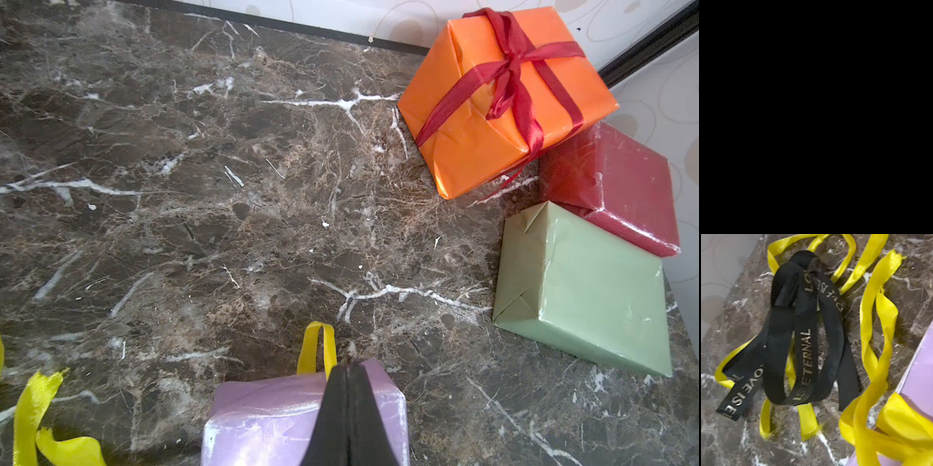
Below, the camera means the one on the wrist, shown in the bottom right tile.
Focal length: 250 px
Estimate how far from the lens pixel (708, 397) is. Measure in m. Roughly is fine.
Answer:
0.44 m
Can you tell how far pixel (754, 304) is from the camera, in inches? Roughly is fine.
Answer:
17 in
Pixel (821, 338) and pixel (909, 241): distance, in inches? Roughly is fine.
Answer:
5 in
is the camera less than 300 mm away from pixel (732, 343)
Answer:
nope
